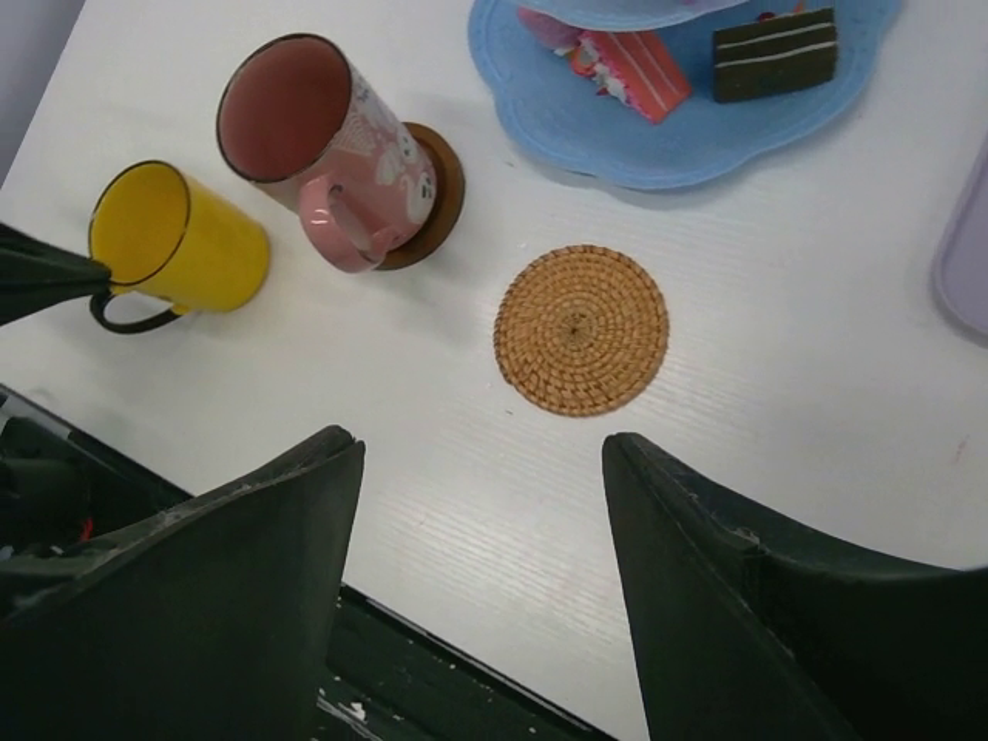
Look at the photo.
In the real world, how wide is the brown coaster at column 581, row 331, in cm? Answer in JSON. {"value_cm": 10.5}
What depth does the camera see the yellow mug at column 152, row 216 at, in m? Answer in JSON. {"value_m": 0.419}
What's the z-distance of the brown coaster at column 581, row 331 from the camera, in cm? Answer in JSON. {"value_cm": 37.1}
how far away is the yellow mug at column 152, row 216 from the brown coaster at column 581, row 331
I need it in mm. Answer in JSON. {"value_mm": 307}
